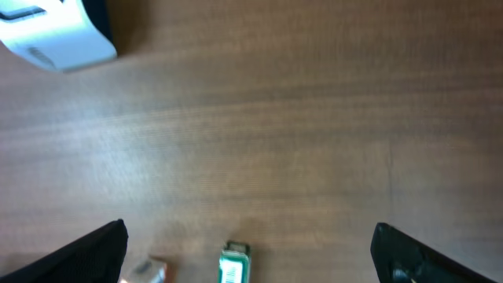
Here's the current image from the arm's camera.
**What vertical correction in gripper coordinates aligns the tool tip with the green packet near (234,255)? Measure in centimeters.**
It's 11.9 centimeters down.

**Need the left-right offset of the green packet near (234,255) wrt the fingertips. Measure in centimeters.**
Estimate: 1.4 centimeters to the left.

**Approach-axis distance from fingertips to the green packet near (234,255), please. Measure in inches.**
3.7 inches or so.

